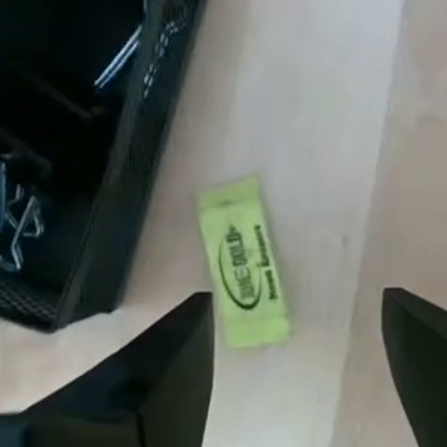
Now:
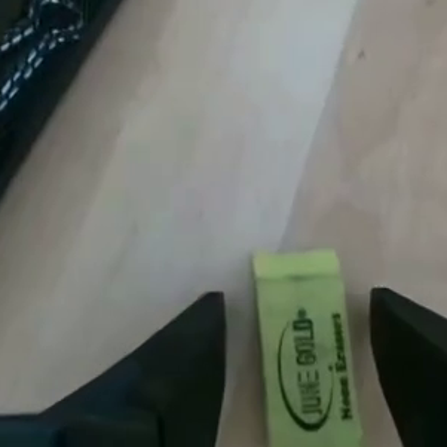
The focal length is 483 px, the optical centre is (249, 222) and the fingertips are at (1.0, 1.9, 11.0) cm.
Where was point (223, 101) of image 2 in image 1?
[311, 49]
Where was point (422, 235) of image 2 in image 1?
out of view
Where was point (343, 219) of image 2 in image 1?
[428, 129]
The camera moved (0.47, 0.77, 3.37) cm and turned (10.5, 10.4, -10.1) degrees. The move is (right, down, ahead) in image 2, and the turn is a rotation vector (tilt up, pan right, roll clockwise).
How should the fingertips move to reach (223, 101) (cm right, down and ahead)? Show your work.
Same point in image 1: (311, 49)
Lens distortion: small
Corrected for the turn = (311, 49) rotated by (-10.5, -10.4, 10.1) degrees = (243, 150)
Parallax in y = 150 - 101 = 49 px
Pixels from centre = 150 - 222 = -72 px
Depth = (focal length · move down - pixels from centre · move ahead) / parallax = (483 · 0.77 - (-72) · 3.37) / 49 = (371.91 - (-242.64)) / 49 = 614.55 / 49 = 12.5 cm
Right of the camera = (x - centre x) · depth / focal length = (223 - 249) · 12.5 / 483 = -0.7 cm
Down from the camera = (y - centre y) · depth / focal length = (101 - 222) · 12.5 / 483 = -3.1 cm
Offset = (right, down, depth) - fingertips = (-0.7, -3.1, 12.5) - (1.0, 1.9, 11.0) = (-1.7, -5.0, 1.5) cm
Would the fingertips close on that exact spot? no
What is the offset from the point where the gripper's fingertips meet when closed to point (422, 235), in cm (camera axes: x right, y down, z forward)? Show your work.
Same point in image 1: out of view, so can't triangulate
Estimated depth ≈ 11.5 cm
Right of the camera = (x - centre x) · depth / focal length = (422 - 249) · 11.5 / 483 = 4.1 cm
Down from the camera = (y - centre y) · depth / focal length = (235 - 222) · 11.5 / 483 = 0.3 cm
Offset = (right, down, depth) - fingertips = (4.1, 0.3, 11.5) - (1.0, 1.9, 11.0) = (3.1, -1.6, 0.5) cm
Would the fingertips close on that exact spot? maybe
